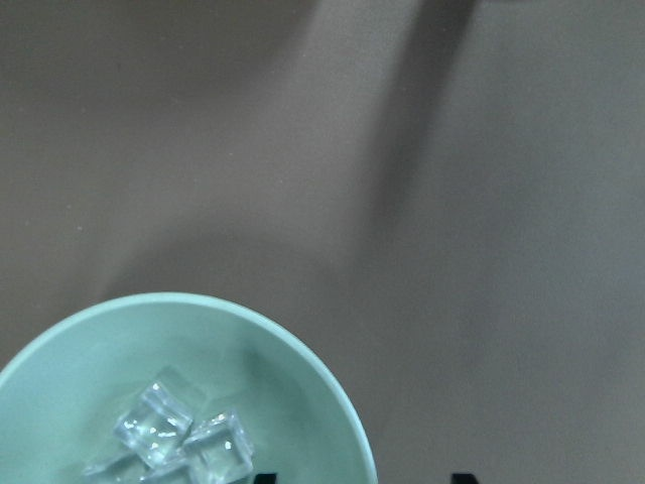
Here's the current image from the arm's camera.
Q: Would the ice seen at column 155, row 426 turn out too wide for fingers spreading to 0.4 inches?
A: yep
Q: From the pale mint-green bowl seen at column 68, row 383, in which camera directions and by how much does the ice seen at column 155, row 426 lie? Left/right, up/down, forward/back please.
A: 1 inch to the right, then 1 inch down, then 1 inch forward
